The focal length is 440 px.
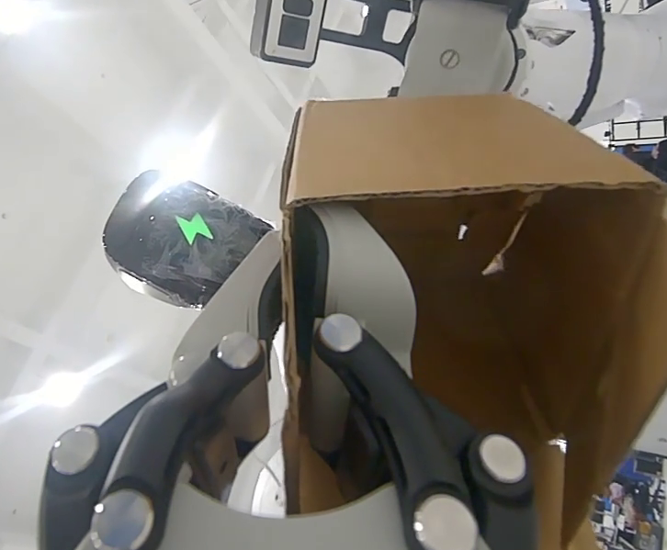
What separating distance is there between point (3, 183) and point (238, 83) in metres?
2.16

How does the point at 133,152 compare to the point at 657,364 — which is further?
the point at 133,152

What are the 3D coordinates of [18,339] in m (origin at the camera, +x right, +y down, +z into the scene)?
(-2.336, 0.500, 3.036)

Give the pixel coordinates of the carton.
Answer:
[503,168]

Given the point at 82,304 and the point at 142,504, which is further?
the point at 82,304

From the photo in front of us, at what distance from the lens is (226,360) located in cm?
8.4

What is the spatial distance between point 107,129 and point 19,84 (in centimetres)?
68.0

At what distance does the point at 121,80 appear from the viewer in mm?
3063

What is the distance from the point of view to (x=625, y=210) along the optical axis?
0.12 m

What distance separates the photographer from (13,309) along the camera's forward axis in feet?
9.68

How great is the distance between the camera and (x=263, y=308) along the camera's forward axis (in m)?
0.10

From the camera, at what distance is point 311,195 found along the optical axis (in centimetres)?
9.8

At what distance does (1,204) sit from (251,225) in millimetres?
3102

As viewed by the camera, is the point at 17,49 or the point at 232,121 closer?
the point at 17,49

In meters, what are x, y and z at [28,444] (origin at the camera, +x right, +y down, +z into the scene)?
(-2.401, 1.377, 3.281)

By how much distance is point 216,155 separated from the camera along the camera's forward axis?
3.82m

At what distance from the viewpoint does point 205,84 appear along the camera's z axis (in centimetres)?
356.8

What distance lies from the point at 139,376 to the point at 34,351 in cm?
90.7
